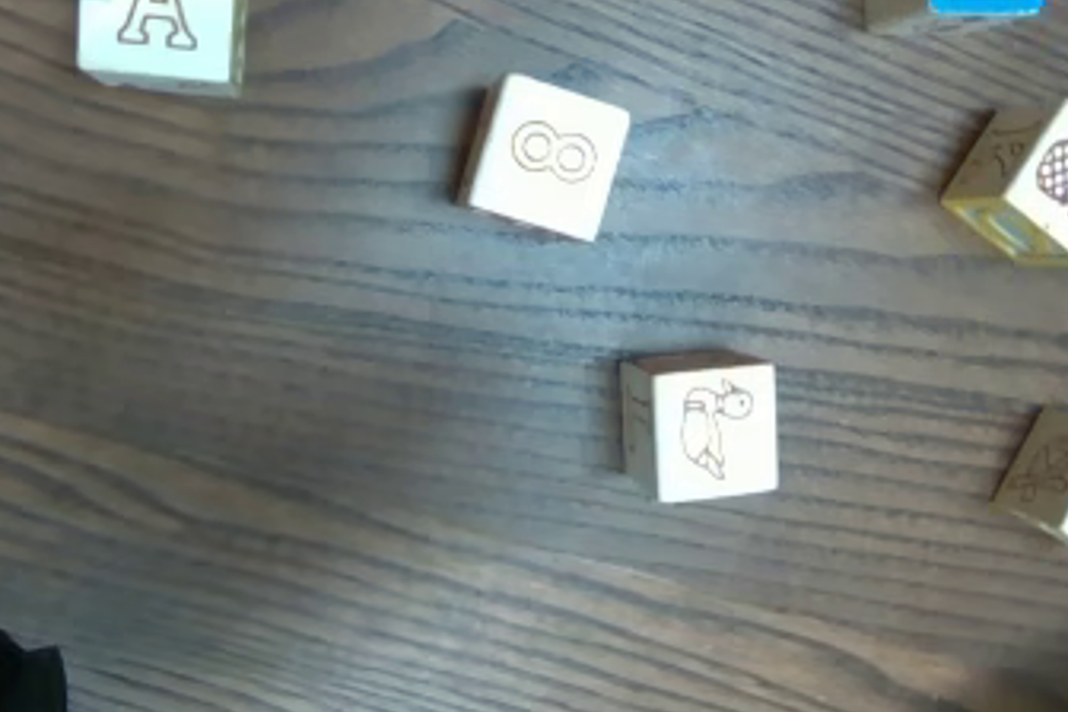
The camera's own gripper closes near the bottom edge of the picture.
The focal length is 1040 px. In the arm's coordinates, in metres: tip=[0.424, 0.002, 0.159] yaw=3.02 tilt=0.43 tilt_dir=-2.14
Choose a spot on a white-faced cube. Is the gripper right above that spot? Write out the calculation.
White-faced cube: at (704, 392)
Spot straight below the gripper: (401, 414)
Error right in the picture ≈ 0.066 m
Error up in the picture ≈ 0.009 m
Picture right, in the arm's axes = (cos(yaw), sin(yaw)) = (cos(3.02), sin(3.02)) = (-0.993, 0.121)
Picture up, in the arm's axes = (-sin(yaw), cos(yaw)) = (-0.121, -0.993)
Move = error right × picture right + error up × picture up = 0.066 × (-0.993, 0.121) + 0.009 × (-0.121, -0.993) = (-0.067, -0.001) m
New position = tip + move = (0.424, 0.002) + (-0.067, -0.001) = (0.357, 0.001) m
Length of the move = √((-0.067)² + (-0.001)²) = 0.067 m
Lined up (within 0.02 m)? 0.067 ≥ 0.02, so no
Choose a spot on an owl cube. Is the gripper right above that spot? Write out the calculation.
Owl cube: at (1050, 179)
Spot straight below the gripper: (401, 414)
Error right in the picture ≈ 0.154 m
Error up in the picture ≈ 0.060 m
Picture right, in the arm's axes = (cos(yaw), sin(yaw)) = (cos(3.02), sin(3.02)) = (-0.993, 0.121)
Picture up, in the arm's axes = (-sin(yaw), cos(yaw)) = (-0.121, -0.993)
Move = error right × picture right + error up × picture up = 0.154 × (-0.993, 0.121) + 0.060 × (-0.121, -0.993) = (-0.160, -0.041) m
New position = tip + move = (0.424, 0.002) + (-0.160, -0.041) = (0.264, -0.039) m
Length of the move = √((-0.160)² + (-0.041)²) = 0.165 m
Lined up (within 0.02 m)? 0.165 ≥ 0.02, so no
